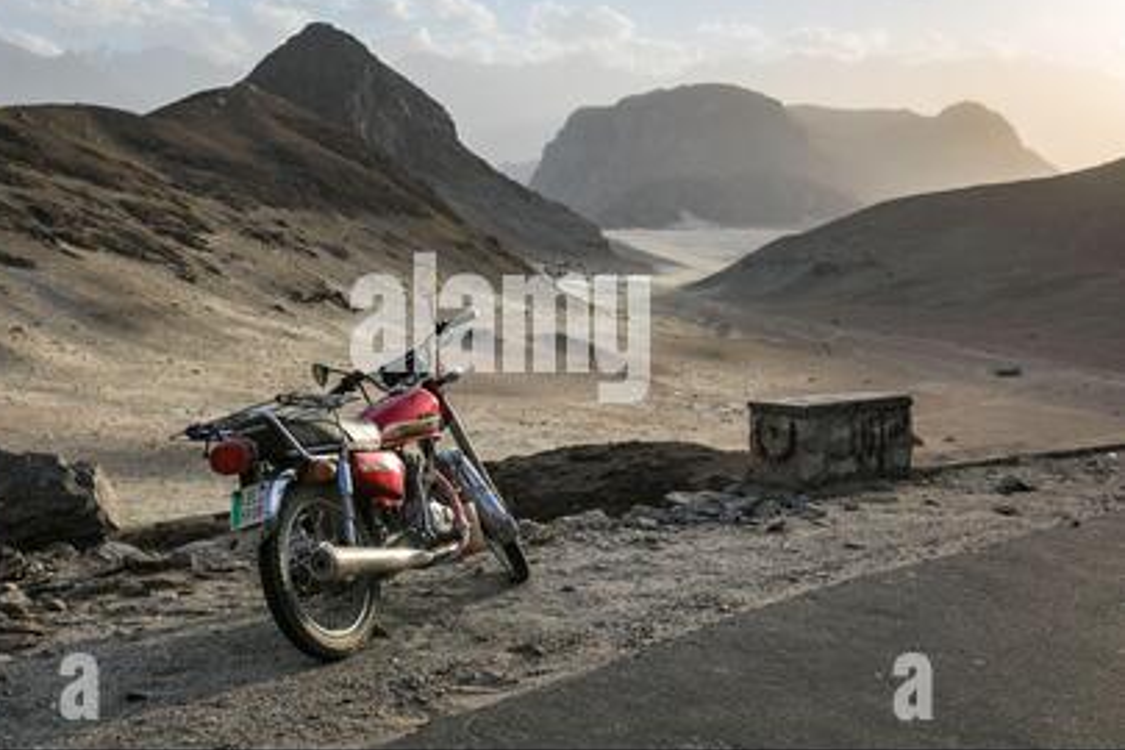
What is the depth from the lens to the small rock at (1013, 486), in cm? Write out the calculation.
Edges: (995, 490), (1034, 484)
True size across the view ≈ 32.1 cm
Size in pixels = √((1034 - 995)² + (490 - 484)²) = 39 px
Focal length ≈ 1390 px
Distance = focal length × true size / size in pixels = 1390 × 32.1 / 39 = 1144.1 cm
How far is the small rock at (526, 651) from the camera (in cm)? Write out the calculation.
Edges: (508, 650), (545, 654)
True size across the view ≈ 17.7 cm
Size in pixels = √((545 - 508)² + (654 - 650)²) = 37 px
Distance = focal length × true size / size in pixels = 1390 × 17.7 / 37 = 664.9 cm
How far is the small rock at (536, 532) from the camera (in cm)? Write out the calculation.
Edges: (519, 533), (555, 533)
True size across the view ≈ 24.6 cm
Size in pixels = 555 - 519 = 36 px
Distance = focal length × true size / size in pixels = 1390 × 24.6 / 36 = 949.8 cm
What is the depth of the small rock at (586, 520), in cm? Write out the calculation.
Edges: (560, 520), (613, 518)
True size across the view ≈ 38.1 cm
Size in pixels = √((613 - 560)² + (520 - 518)²) = 53 px
Distance = focal length × true size / size in pixels = 1390 × 38.1 / 53 = 999.2 cm
